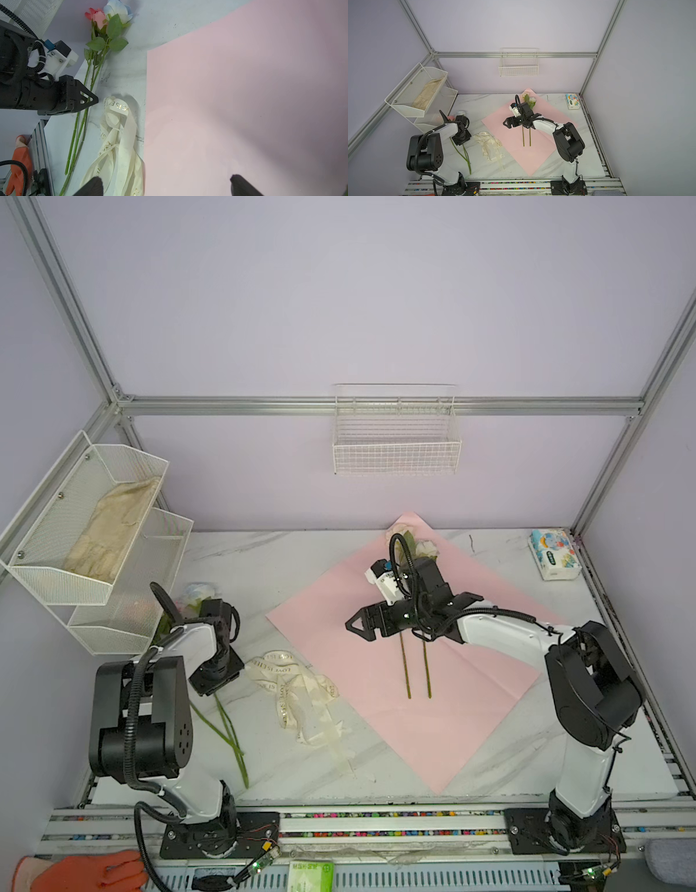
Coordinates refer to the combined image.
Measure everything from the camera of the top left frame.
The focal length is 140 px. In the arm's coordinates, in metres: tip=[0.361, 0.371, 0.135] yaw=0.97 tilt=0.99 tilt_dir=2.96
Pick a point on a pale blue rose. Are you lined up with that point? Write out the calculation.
Pale blue rose: at (118, 11)
Where the gripper would land if lowered vertically: (207, 174)
Offset right in the image ≈ -0.155 m
Offset up in the image ≈ 0.333 m
Image right, in the arm's axes = (cos(yaw), sin(yaw)) = (cos(0.97), sin(0.97)) = (0.565, 0.825)
Image up, in the arm's axes = (-sin(yaw), cos(yaw)) = (-0.825, 0.565)
Move = offset right × image right + offset up × image up = -0.155 × (0.565, 0.825) + 0.333 × (-0.825, 0.565) = (-0.362, 0.060) m
New position = tip + move = (0.361, 0.371) + (-0.362, 0.060) = (-0.001, 0.431) m
Length of the move = √((-0.362)² + 0.060²) = 0.367 m
Lined up (within 0.02 m)? 0.367 ≥ 0.02, so no
